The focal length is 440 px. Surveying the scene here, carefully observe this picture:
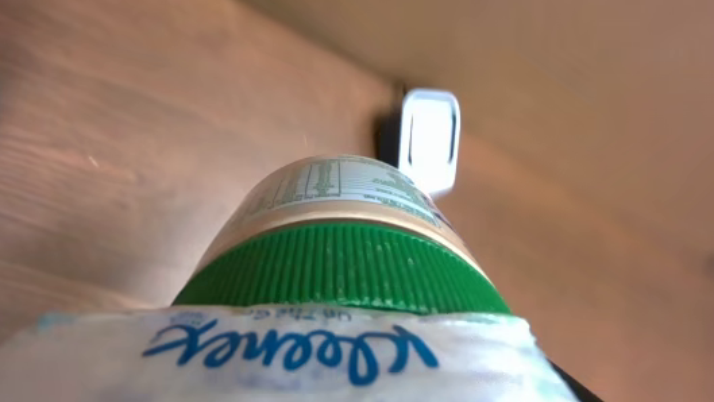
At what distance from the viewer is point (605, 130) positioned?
0.613m

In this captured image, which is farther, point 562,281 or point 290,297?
point 562,281

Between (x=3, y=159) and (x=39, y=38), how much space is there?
132mm

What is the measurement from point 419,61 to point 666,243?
0.669 meters

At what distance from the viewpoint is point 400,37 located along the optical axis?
550mm

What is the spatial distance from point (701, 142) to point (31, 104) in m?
0.786

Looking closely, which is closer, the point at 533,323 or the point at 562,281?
the point at 533,323

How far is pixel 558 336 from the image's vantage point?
0.720 meters

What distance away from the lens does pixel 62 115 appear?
432mm

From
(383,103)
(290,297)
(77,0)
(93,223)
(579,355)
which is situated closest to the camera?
(290,297)

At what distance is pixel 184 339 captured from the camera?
58 mm

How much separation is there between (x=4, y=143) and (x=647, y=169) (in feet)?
2.685

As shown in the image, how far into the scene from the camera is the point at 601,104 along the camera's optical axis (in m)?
0.568

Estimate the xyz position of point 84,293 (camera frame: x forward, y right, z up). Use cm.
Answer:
(41.4, -26.7, -9.0)

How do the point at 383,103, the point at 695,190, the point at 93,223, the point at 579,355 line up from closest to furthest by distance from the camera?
the point at 93,223 → the point at 383,103 → the point at 695,190 → the point at 579,355

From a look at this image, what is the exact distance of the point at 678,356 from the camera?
2.870 feet

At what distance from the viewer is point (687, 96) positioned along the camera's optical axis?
518mm

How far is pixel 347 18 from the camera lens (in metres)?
0.545

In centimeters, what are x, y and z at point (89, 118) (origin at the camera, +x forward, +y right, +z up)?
(44.3, -27.8, 8.6)

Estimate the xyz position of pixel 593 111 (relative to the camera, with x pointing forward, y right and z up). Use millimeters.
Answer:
(582, 307, 117)

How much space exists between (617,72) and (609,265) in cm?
44.0

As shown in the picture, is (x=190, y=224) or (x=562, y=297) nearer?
(x=190, y=224)

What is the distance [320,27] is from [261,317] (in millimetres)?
568
